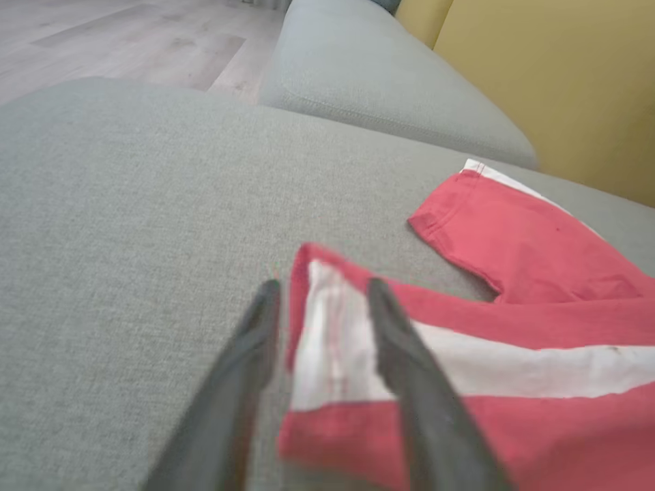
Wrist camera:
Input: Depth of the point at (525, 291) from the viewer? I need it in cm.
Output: 20.9
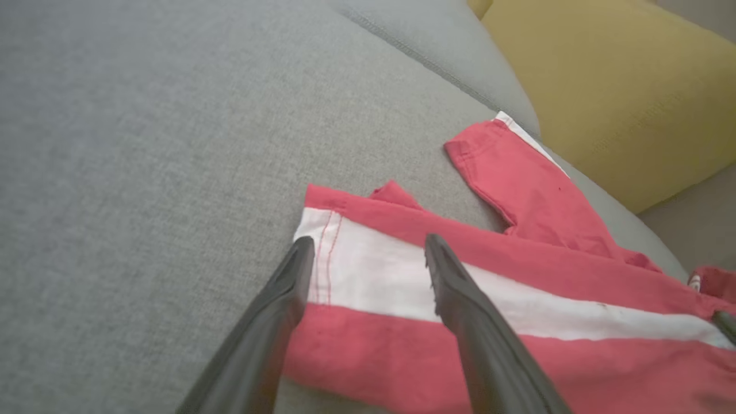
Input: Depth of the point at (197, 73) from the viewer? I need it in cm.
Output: 15.0
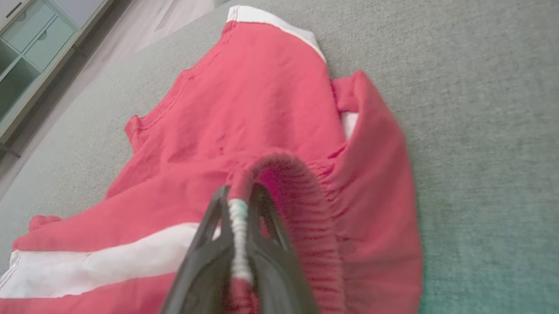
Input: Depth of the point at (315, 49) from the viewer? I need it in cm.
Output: 19.5
